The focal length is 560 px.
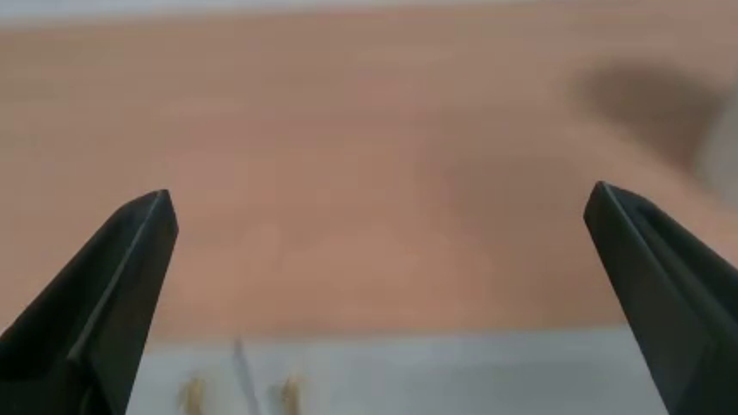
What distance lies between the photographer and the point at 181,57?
71.6 cm

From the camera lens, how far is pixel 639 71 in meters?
0.682

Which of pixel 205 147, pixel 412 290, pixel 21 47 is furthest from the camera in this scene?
pixel 21 47

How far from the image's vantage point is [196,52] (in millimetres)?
724

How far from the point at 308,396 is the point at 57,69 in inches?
20.81

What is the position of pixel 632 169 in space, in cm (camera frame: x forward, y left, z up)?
(53.2, -24.4, 3.5)

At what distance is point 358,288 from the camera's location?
0.420 m

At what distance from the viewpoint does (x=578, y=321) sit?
0.400 m

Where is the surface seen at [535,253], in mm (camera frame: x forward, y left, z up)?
(449, -132, -37)

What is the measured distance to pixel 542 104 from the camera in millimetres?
623

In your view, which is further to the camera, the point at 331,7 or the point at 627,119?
the point at 331,7

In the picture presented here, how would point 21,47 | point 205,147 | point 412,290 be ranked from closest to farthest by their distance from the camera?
point 412,290, point 205,147, point 21,47

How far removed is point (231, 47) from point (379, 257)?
42.8 cm

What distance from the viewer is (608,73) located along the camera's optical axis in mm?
679

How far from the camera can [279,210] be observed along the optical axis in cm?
48.7

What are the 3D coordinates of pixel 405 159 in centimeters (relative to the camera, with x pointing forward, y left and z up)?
(54.4, -3.4, 4.6)

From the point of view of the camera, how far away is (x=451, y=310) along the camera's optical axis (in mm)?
404

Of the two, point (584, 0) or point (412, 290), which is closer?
point (412, 290)

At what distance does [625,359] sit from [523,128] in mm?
245

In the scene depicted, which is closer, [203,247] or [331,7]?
[203,247]

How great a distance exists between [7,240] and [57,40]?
415mm

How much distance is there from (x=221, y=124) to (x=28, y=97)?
25.1 centimetres

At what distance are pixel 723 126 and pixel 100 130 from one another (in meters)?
0.596
